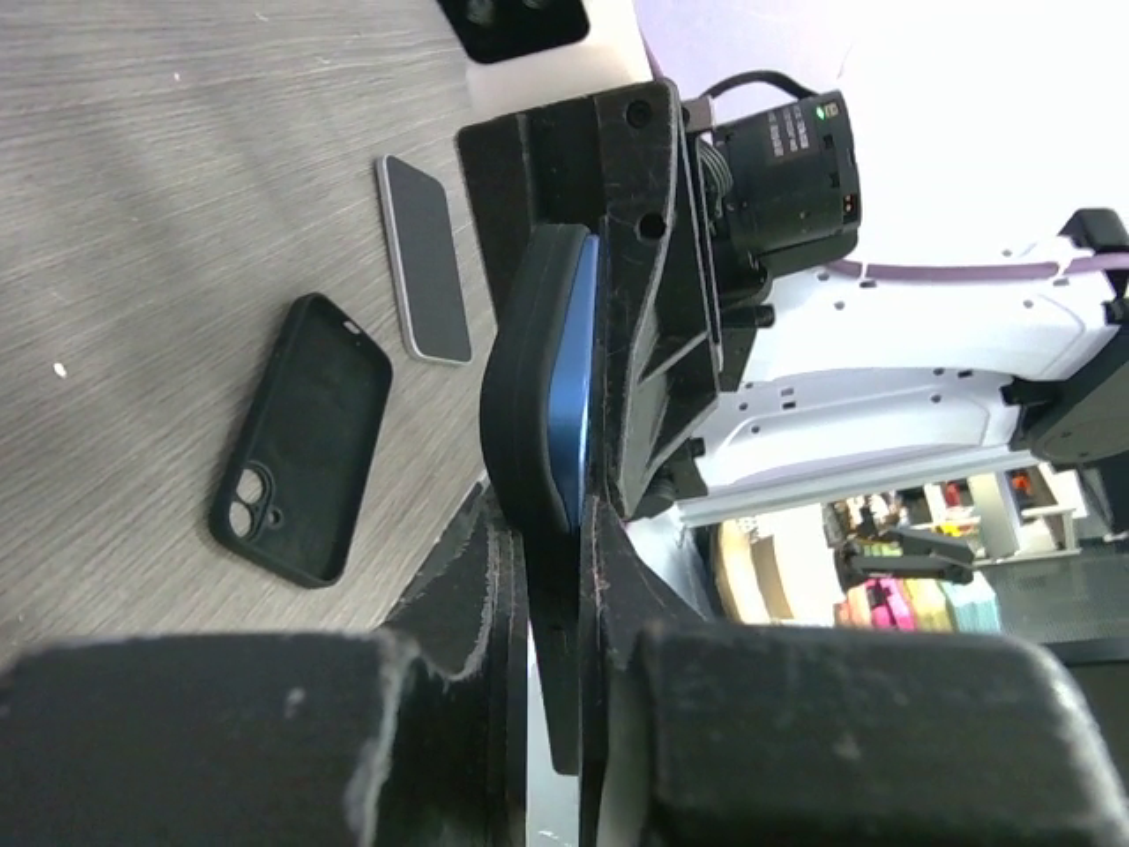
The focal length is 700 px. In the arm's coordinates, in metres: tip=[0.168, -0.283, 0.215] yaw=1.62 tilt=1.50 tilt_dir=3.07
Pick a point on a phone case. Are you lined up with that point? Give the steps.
Phone case: pixel (517, 362)
Going straight down, the gripper lands at: (45, 639)
Gap right in the image ~ -0.039 m (as if seen from straight overhead; perspective puts the point's pixel right of the landing spot)
Gap up in the image ~ 0.008 m
Image right, in the arm's axes = (cos(yaw), sin(yaw)) = (cos(1.62), sin(1.62)) = (-0.049, 0.999)
Image up, in the arm's axes = (-sin(yaw), cos(yaw)) = (-0.999, -0.049)
Move = gap right * image right + gap up * image up = -0.039 * (-0.049, 0.999) + 0.008 * (-0.999, -0.049) = (-0.006, -0.039) m
New position = tip + move = (0.168, -0.283) + (-0.006, -0.039) = (0.162, -0.322) m
Distance to move = sqrt((-0.006)**2 + (-0.039)**2) = 0.039 m
Lined up (within 0.02 m)? 0.039 >= 0.02, so no
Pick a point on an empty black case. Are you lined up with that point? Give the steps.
Empty black case: pixel (304, 438)
Going straight down, the gripper lands at: (45, 639)
Gap right in the image ~ 0.081 m
Gap up in the image ~ 0.120 m
Image right, in the arm's axes = (cos(yaw), sin(yaw)) = (cos(1.62), sin(1.62)) = (-0.049, 0.999)
Image up, in the arm's axes = (-sin(yaw), cos(yaw)) = (-0.999, -0.049)
Move = gap right * image right + gap up * image up = 0.081 * (-0.049, 0.999) + 0.120 * (-0.999, -0.049) = (-0.124, 0.075) m
New position = tip + move = (0.168, -0.283) + (-0.124, 0.075) = (0.044, -0.208) m
Distance to move = sqrt((-0.124)**2 + 0.075**2) = 0.145 m
Lined up (within 0.02 m)? 0.145 >= 0.02, so no
